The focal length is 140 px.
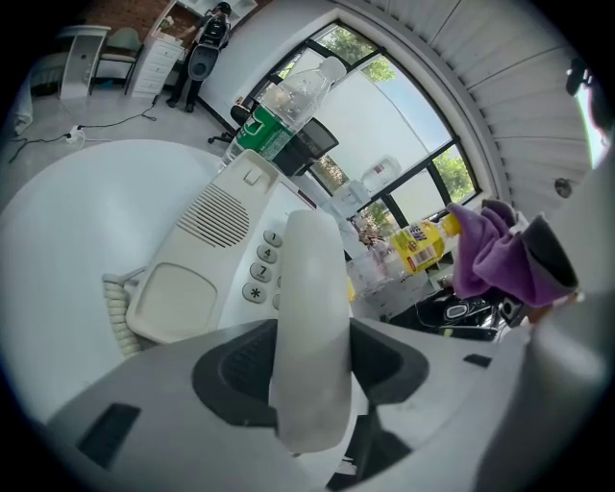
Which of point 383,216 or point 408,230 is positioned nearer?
point 408,230

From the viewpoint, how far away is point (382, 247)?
8.01 inches

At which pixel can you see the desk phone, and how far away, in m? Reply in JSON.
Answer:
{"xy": [216, 245], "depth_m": 0.100}

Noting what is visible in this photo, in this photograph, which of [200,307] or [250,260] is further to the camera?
[250,260]

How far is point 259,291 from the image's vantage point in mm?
113

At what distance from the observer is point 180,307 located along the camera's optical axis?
2.72 inches

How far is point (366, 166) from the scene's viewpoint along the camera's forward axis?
1921mm

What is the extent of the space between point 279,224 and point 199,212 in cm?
8.0

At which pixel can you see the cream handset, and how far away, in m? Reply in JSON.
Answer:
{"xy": [309, 316], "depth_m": 0.090}

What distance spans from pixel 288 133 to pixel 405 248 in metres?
0.216

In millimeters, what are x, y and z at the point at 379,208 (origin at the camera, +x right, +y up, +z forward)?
(1083, 617, 2100)

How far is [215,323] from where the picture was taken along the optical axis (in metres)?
0.083

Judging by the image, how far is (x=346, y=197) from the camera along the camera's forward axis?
1653 mm

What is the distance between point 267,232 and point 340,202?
1700 millimetres

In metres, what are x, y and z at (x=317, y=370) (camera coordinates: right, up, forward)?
(0.005, -0.086, 0.082)

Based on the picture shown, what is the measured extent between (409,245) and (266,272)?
0.175 m

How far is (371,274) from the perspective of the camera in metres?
0.207

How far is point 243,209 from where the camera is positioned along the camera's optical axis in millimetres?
126

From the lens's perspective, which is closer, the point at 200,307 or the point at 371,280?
the point at 200,307

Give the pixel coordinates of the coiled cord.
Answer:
(117,307)
